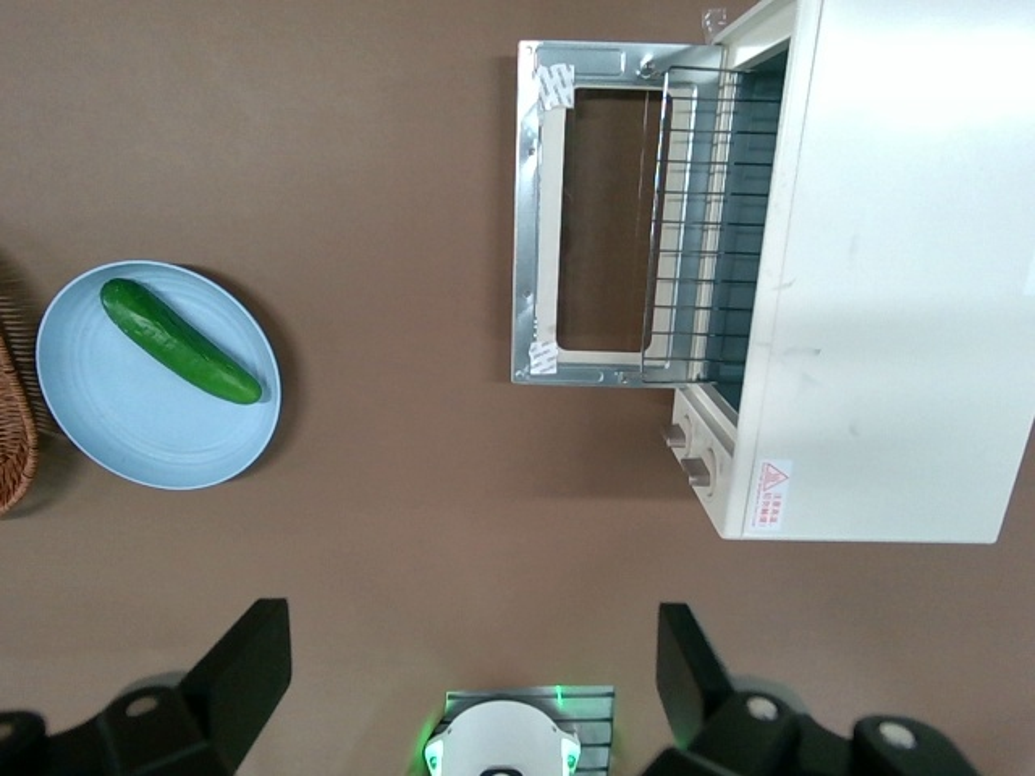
**I'm wondering whether the plate is less wide than 500 millimetres.**
Yes

**Along the viewing direction, how far away is the plate?**
About 613 millimetres

